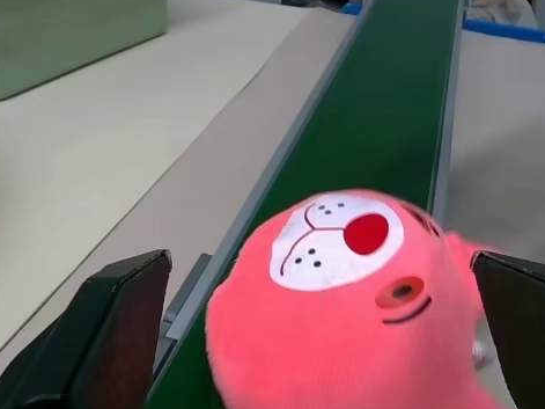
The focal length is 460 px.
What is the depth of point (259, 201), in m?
0.23
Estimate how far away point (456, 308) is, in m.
0.13
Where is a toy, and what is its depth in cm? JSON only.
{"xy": [359, 329], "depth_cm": 13.0}
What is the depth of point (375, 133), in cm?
26.9
